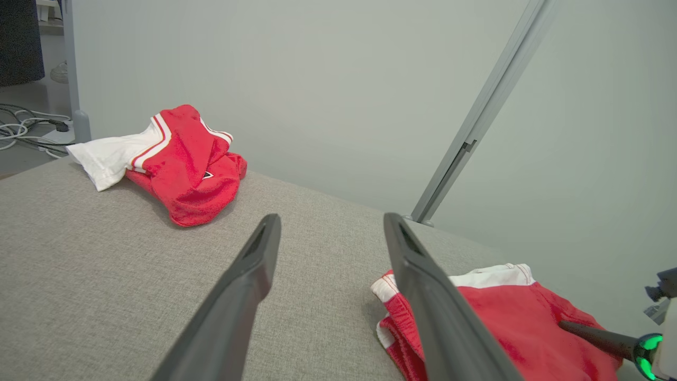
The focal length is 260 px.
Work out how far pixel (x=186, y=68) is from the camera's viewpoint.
The camera is 23.2 inches from pixel (x=186, y=68).

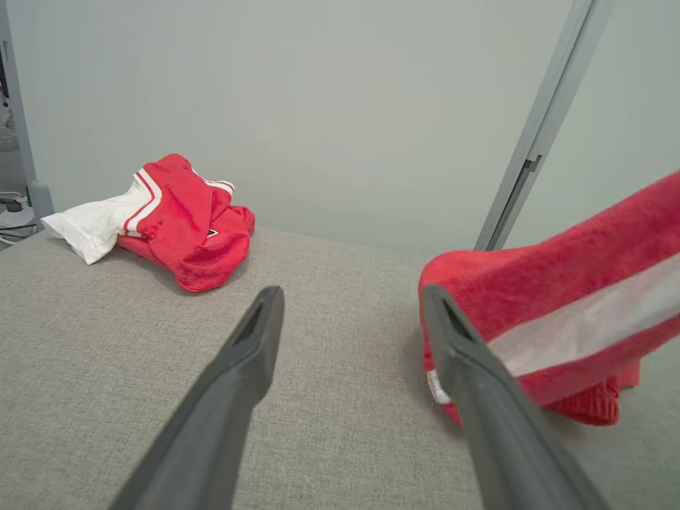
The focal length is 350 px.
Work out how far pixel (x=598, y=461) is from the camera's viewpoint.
The camera is 8.8 inches from pixel (x=598, y=461).

